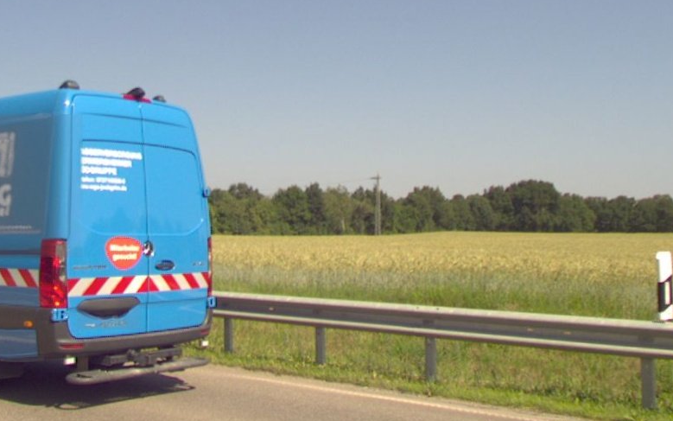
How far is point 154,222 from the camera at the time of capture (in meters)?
6.40

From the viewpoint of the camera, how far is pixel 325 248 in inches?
367

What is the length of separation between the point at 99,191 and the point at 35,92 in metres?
1.17

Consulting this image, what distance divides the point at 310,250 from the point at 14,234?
10.7 ft

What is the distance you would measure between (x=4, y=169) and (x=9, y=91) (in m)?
0.67

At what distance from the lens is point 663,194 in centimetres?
751

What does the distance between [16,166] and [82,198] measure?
2.95 ft

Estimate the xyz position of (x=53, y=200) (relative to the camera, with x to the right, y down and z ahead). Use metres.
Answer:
(-2.20, -0.07, 6.46)

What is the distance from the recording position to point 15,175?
22.1ft

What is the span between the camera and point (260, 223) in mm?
7559

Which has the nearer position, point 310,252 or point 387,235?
point 310,252

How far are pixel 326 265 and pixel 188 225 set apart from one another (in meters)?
2.82

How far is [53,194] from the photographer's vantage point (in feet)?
21.2

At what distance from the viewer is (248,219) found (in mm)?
7297

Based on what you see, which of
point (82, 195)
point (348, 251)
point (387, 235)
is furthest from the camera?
point (387, 235)

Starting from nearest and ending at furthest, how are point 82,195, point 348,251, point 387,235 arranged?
point 82,195 → point 348,251 → point 387,235

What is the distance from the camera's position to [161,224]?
21.2 feet

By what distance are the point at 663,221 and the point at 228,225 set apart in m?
3.57

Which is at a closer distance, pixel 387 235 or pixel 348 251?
pixel 348 251

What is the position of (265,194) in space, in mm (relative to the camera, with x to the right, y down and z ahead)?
(-618, -130, 7416)

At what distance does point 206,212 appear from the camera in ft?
22.5

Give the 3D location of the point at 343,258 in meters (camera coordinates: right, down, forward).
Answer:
(0.05, 0.49, 9.17)
